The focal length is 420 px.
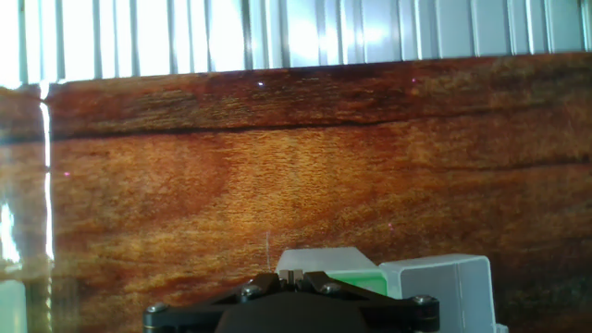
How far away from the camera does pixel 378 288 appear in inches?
12.10

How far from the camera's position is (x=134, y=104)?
0.444 m

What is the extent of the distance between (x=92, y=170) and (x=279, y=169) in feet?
0.643

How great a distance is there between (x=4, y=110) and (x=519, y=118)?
546 mm

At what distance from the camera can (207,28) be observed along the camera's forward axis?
450 mm

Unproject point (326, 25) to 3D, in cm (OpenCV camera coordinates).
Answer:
(3.0, -14.8, 45.1)

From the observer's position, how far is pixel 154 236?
439 mm

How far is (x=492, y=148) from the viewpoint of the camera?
0.444m

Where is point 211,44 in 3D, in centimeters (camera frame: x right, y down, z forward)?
(-9.4, -12.6, 44.9)

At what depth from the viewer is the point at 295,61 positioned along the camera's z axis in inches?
17.66

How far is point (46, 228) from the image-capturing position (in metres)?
0.439

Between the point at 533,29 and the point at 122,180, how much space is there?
0.468 metres

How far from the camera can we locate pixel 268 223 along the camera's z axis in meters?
0.440

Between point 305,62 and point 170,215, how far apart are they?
0.216 m

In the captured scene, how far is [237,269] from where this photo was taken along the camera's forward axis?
17.26 inches

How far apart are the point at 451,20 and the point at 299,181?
0.785 feet

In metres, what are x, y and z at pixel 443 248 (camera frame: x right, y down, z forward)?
(0.152, 0.090, 0.440)

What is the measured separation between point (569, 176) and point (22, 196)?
22.66 inches
